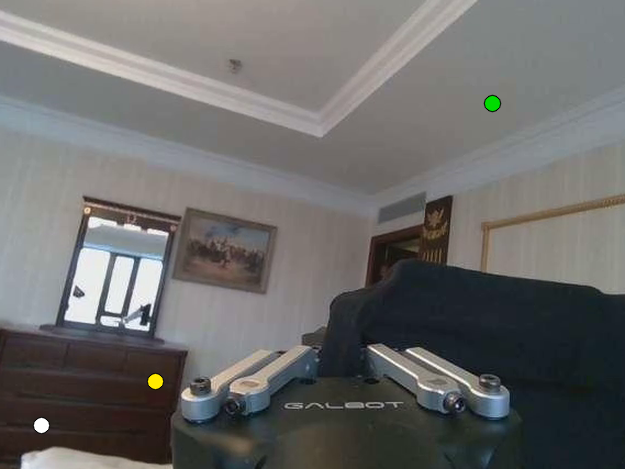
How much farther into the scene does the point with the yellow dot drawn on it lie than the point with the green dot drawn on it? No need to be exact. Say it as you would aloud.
fifty-six centimetres
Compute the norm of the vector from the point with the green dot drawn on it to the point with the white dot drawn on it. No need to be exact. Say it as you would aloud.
three hundred thirty centimetres
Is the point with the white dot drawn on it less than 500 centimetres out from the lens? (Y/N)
Y
